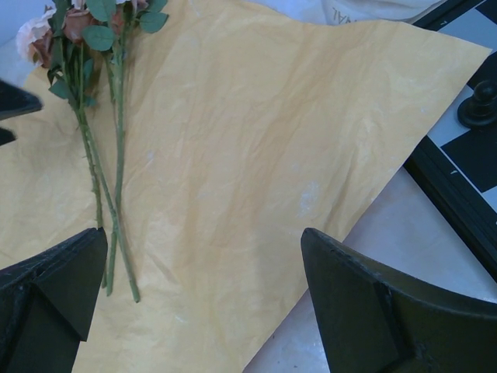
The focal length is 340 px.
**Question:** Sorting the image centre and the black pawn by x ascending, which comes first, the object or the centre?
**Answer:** the centre

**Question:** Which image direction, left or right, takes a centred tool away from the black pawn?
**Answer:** left

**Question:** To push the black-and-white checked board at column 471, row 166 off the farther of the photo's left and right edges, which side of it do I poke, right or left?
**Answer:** right

